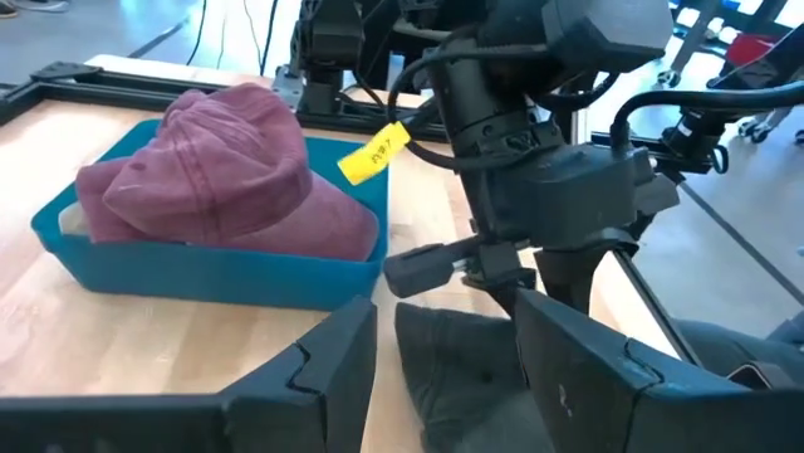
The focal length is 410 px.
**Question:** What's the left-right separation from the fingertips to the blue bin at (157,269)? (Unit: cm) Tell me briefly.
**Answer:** Something like 19.4 cm to the left.

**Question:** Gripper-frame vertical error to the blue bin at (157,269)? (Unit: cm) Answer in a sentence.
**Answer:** Move 7.4 cm down.

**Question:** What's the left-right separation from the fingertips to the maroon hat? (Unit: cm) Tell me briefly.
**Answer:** Something like 13.8 cm to the left.

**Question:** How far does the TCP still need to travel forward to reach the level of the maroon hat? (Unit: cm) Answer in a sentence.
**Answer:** That'd be 17.4 cm.

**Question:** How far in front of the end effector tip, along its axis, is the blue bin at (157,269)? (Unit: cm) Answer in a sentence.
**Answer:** That'd be 17.4 cm.

